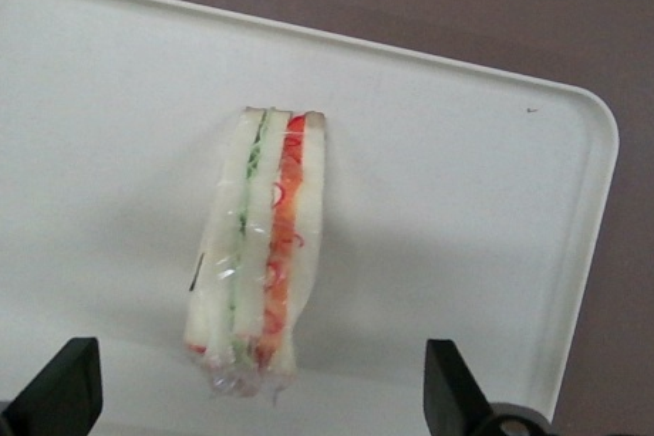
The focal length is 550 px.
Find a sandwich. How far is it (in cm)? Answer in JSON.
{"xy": [255, 249], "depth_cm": 25.1}
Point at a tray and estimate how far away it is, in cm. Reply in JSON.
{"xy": [36, 107], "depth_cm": 30.0}
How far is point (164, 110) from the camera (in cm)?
30.6
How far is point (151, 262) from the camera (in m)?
0.31
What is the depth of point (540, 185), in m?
0.33
